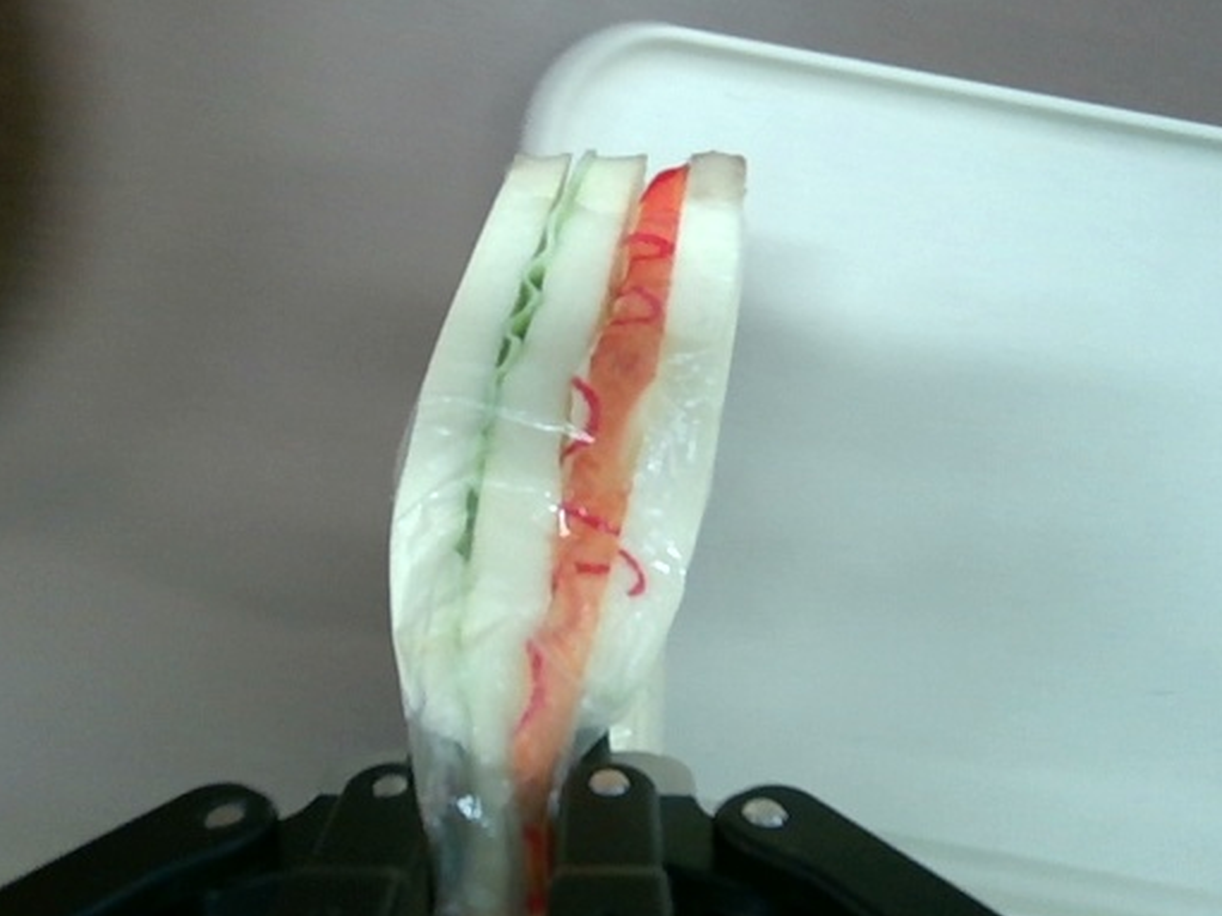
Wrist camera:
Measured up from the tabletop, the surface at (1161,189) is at 0.0 cm.
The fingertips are 13.9 cm off the tabletop.
